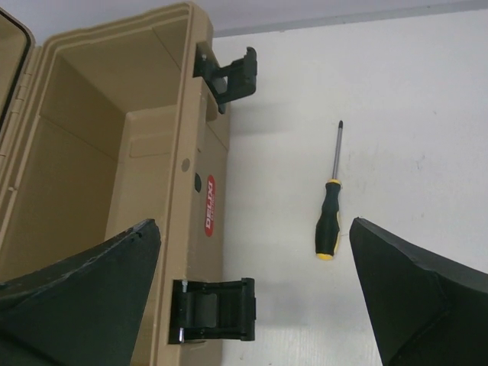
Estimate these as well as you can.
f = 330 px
<question>Camera distance of the large tan plastic bin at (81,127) (cm)? Format: JSON</question>
<answer>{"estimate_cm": 47.2}</answer>
<question>what's the forward distance to the screwdriver from the fingertips along the gripper's axis
(Unit: cm) Format: JSON</question>
<answer>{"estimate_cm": 12.4}</answer>
<question>Checking alignment with the screwdriver: does the arm go left or right? Format: JSON</question>
<answer>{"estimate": "right"}</answer>
<question>how far is the large tan plastic bin off the gripper centerline, left or right (cm)? Format: JSON Positive means right.</question>
<answer>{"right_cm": -25.4}</answer>
